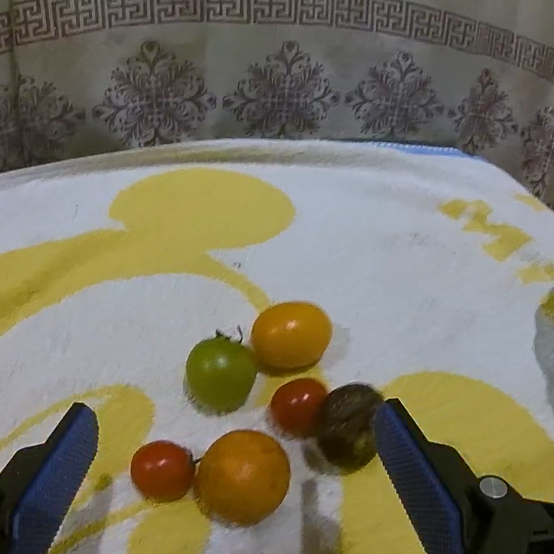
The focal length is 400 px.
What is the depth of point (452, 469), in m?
0.076
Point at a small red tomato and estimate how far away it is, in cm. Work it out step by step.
Pixel: (296, 403)
Edge pixels: (284, 432), (306, 378)
Size in the image = sqrt((306 - 284)**2 + (432 - 378)**2) = 58 px
Physical size ~ 2.7 cm
Distance = focal length * physical size / size in the image = 400 * 2.7 / 58 = 18.6 cm
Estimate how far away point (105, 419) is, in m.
0.190
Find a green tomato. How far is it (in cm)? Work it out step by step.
Pixel: (219, 368)
Edge pixels: (203, 406), (235, 340)
Size in the image = sqrt((235 - 203)**2 + (406 - 340)**2) = 73 px
Physical size ~ 3.6 cm
Distance = focal length * physical size / size in the image = 400 * 3.6 / 73 = 19.7 cm
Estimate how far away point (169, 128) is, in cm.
44.9
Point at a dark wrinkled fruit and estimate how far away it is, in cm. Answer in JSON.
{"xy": [346, 412], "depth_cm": 16.1}
